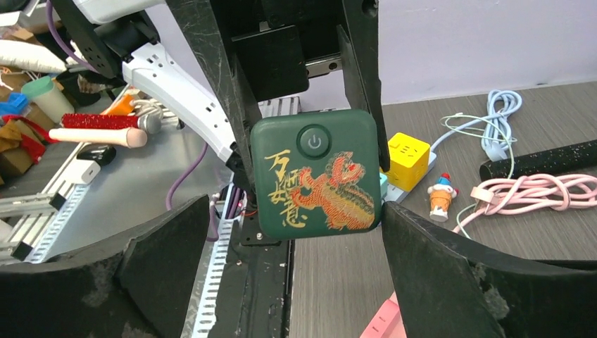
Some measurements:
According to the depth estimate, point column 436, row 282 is 8.8 cm from the camera.
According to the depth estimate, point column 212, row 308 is 44.2 cm from the camera.
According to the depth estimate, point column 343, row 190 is 13.4 cm from the camera.
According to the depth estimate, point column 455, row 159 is 54.9 cm from the camera.
